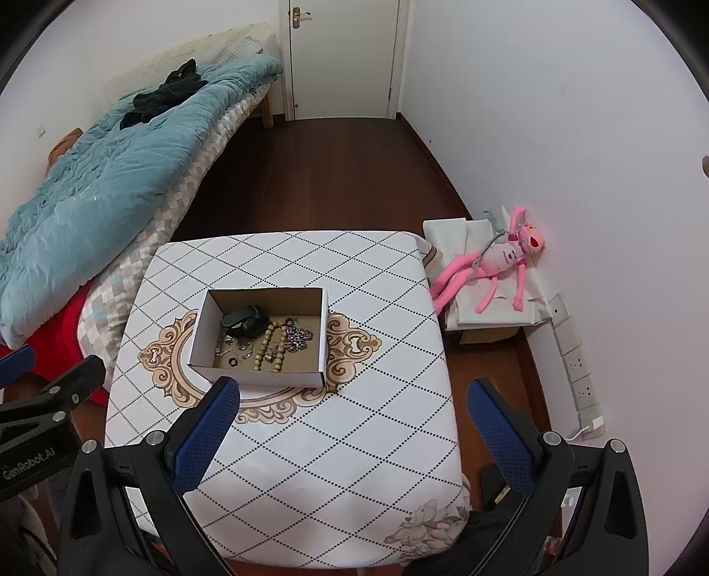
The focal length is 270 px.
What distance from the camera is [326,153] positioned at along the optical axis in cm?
153.7

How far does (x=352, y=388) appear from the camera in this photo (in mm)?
361

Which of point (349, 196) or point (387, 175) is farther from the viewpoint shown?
point (387, 175)

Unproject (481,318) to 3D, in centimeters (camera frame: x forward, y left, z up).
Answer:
(70.8, -36.3, -4.8)

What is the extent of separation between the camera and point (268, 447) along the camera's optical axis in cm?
31.1

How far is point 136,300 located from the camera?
41.7cm

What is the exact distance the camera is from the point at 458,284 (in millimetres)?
751

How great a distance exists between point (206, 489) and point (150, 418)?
0.142 metres

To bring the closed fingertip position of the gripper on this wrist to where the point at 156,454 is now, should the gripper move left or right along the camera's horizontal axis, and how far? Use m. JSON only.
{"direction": "left", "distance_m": 0.058}

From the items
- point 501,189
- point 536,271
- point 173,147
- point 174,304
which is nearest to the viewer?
point 174,304

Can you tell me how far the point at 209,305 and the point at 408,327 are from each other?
302 mm

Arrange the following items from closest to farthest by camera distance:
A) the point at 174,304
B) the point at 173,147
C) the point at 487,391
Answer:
1. the point at 487,391
2. the point at 174,304
3. the point at 173,147

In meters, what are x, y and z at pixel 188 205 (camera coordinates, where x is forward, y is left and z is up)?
(0.653, 0.474, 0.276)

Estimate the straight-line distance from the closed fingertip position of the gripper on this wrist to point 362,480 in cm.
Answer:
25.2

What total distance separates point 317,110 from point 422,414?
230.1cm

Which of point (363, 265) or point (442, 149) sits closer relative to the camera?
point (363, 265)

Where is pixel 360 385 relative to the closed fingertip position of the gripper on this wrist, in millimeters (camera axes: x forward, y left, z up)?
(235, -10, -79)

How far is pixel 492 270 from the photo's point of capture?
0.778m

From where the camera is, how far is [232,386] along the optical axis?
101 mm

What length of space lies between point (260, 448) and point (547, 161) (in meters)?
0.964

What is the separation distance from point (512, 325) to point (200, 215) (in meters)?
1.438

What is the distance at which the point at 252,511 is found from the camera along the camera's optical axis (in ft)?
0.848

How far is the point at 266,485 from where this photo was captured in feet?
0.922

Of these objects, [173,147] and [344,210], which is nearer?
[173,147]

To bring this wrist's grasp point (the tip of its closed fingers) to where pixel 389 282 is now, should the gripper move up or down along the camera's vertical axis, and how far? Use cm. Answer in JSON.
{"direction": "up", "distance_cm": 6.8}

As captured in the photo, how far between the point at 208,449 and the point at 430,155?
5.808 ft

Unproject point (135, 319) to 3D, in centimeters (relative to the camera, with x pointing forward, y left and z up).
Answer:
(39.4, 40.8, -3.5)
